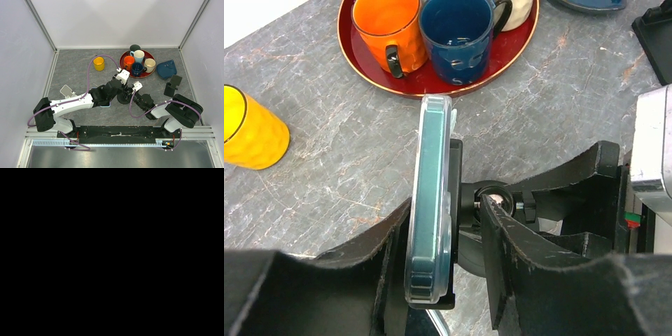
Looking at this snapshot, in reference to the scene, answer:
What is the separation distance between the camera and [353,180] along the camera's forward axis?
367 millimetres

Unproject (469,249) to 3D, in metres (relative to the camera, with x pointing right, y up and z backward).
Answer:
(0.020, -0.091, -0.309)

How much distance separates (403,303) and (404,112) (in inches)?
12.49

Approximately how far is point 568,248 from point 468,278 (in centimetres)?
20.4

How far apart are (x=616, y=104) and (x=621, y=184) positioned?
281 millimetres

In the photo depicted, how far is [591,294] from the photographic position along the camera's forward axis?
0.126 feet

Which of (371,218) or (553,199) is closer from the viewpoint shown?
(553,199)

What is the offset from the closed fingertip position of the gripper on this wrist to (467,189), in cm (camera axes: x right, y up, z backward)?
(1.1, 0.7, -1.1)

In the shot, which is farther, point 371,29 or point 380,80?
point 380,80

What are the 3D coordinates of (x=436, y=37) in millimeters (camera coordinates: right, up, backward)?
(-21, 176, -364)

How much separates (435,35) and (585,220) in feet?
0.999

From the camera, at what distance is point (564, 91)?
372 millimetres

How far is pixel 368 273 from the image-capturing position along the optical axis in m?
0.062

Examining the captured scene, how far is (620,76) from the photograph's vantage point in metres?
0.369

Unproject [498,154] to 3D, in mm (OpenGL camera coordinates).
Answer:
(59, 19, -356)

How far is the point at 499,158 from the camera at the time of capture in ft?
1.161

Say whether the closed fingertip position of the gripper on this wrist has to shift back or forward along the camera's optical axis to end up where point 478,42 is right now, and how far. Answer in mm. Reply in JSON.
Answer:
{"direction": "forward", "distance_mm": 158}

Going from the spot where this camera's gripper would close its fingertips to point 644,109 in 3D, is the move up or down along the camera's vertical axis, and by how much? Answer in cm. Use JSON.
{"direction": "up", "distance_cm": 4.0}

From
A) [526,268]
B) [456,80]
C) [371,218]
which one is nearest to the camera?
[526,268]

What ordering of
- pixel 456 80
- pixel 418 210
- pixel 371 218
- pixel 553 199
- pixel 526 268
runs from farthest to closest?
1. pixel 456 80
2. pixel 371 218
3. pixel 553 199
4. pixel 418 210
5. pixel 526 268

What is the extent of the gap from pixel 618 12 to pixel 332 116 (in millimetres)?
447

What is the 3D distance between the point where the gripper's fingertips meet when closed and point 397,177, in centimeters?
22.3

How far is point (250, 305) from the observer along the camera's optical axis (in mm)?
31

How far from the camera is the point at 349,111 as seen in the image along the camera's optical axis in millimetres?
399

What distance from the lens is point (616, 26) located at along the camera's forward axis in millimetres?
393

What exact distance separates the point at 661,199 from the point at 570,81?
13.12 inches
